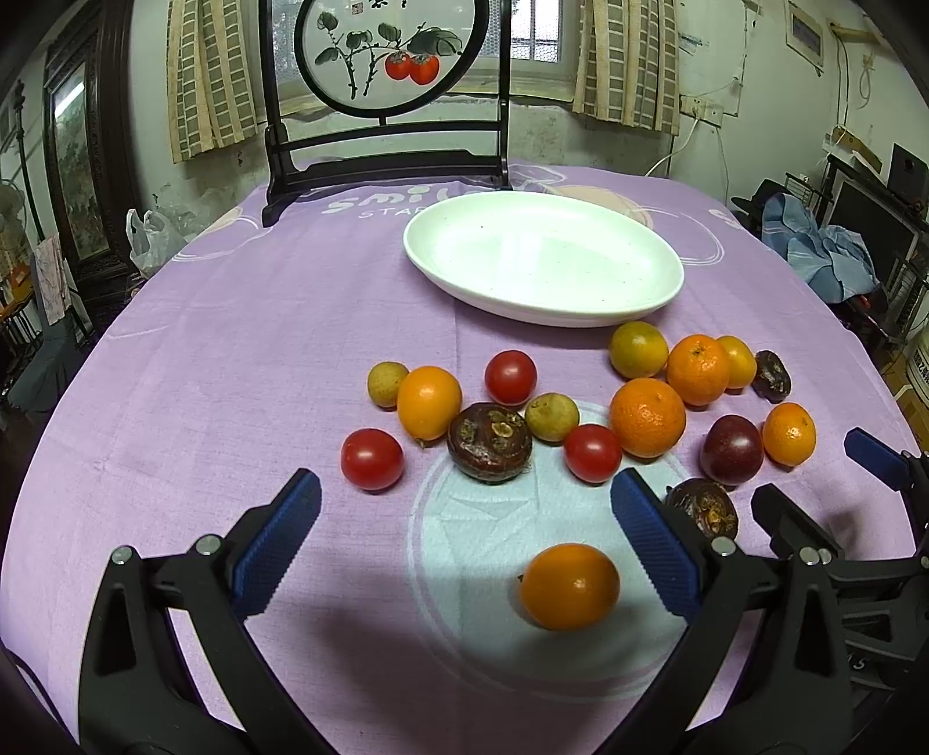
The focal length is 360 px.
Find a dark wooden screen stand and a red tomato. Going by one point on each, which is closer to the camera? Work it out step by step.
Dark wooden screen stand: at (385, 72), depth ≈ 35.0 cm
Red tomato: at (372, 457), depth ≈ 15.5 cm
Depths: 15.5 < 35.0
Closer to the camera: red tomato
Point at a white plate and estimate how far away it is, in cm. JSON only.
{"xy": [521, 255], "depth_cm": 32.4}
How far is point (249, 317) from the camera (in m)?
0.261
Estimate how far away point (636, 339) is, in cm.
20.4
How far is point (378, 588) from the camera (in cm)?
13.1
